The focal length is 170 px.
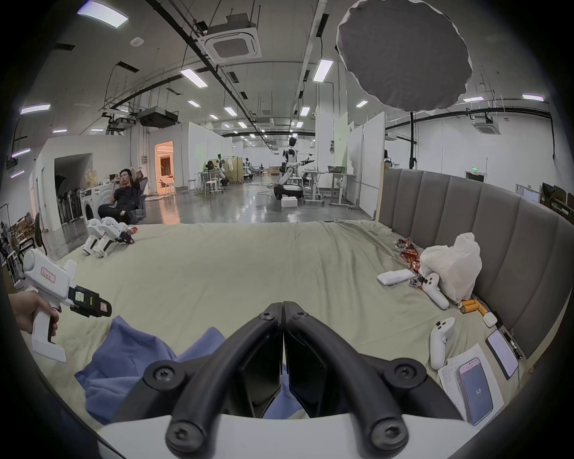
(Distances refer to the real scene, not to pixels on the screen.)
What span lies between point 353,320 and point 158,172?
7.883 meters

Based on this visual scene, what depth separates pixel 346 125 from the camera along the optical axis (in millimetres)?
3066

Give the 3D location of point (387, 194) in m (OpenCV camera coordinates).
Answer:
(0.582, -0.205, 0.865)

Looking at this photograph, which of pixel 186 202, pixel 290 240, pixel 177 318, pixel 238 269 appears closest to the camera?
pixel 177 318

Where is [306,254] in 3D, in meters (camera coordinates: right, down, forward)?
(0.070, 0.090, 0.621)

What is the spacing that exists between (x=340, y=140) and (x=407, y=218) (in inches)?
142.55

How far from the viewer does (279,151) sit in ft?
21.492

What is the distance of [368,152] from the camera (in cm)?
262.9

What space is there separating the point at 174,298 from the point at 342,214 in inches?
116.34

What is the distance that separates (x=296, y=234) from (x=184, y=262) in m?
0.503

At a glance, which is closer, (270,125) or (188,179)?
(188,179)

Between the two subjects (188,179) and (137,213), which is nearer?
(137,213)

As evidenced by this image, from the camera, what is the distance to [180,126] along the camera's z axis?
5.045 m

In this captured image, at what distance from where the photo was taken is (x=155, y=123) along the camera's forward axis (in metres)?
4.384

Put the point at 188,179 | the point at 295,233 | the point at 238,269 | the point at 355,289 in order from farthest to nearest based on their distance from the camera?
the point at 188,179 → the point at 295,233 → the point at 238,269 → the point at 355,289

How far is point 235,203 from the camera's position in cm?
387.1

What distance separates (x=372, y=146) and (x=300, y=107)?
16.630ft

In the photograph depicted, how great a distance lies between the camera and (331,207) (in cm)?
346.7

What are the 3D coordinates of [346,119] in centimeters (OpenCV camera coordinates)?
(126.0, -234.2, 299.0)

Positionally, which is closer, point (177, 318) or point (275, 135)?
point (177, 318)

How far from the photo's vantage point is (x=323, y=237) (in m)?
0.768

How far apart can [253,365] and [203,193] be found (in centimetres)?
595.4

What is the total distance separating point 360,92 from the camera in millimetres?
4743
